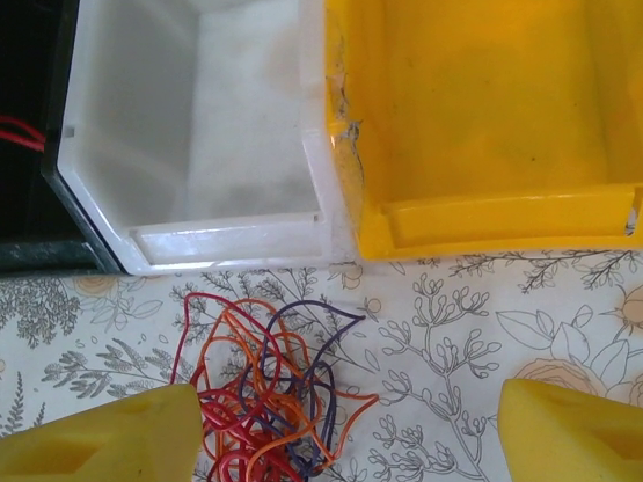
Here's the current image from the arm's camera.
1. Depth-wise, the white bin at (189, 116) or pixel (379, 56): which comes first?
Pixel (379, 56) is closer.
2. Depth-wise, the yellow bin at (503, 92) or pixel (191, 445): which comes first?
Pixel (191, 445) is closer.
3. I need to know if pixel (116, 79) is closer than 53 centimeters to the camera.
yes
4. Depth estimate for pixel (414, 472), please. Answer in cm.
20.2 centimeters or so.
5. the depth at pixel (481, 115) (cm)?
Somewhere near 21.8 centimeters.
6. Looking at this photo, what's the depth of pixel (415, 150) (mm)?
Close to 225 millimeters.
